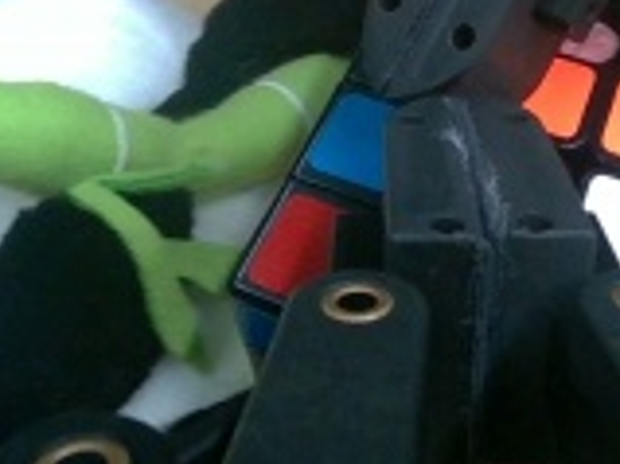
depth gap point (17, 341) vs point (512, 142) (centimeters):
6.0
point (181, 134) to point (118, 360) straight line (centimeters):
4.1
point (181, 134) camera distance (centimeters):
15.4
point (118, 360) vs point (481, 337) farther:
point (118, 360)
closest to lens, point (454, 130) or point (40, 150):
point (454, 130)
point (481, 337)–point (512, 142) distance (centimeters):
2.3
